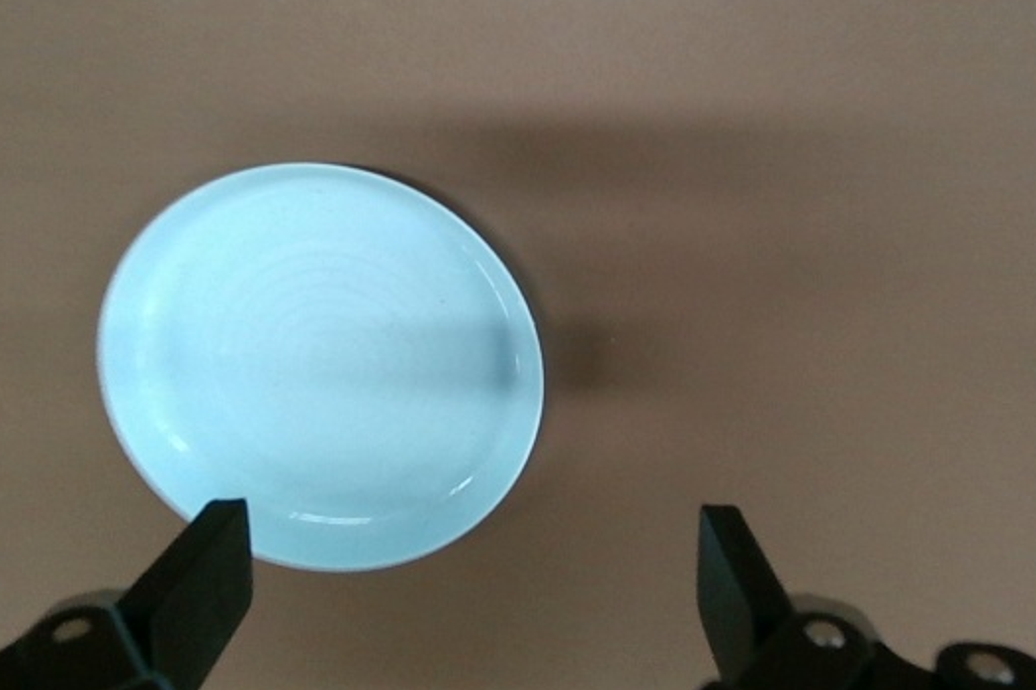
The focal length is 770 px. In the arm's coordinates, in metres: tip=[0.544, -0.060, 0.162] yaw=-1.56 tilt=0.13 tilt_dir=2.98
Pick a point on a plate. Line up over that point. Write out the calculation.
Plate: pixel (319, 346)
Spot straight below the gripper: (511, 298)
Gap right in the picture ≈ -0.083 m
Gap up in the picture ≈ -0.024 m
Picture right, in the arm's axes = (cos(yaw), sin(yaw)) = (cos(-1.56), sin(-1.56)) = (0.011, -1.000)
Picture up, in the arm's axes = (-sin(yaw), cos(yaw)) = (1.000, 0.011)
Move = gap right · picture right + gap up · picture up = -0.083 · (0.011, -1.000) + (-0.024) · (1.000, 0.011) = (-0.025, 0.083) m
New position = tip + move = (0.544, -0.060) + (-0.025, 0.083) = (0.519, 0.023) m
Length of the move = √((-0.025)² + 0.083²) = 0.087 m
Lined up already (within 0.02 m)? 0.087 ≥ 0.02, so no
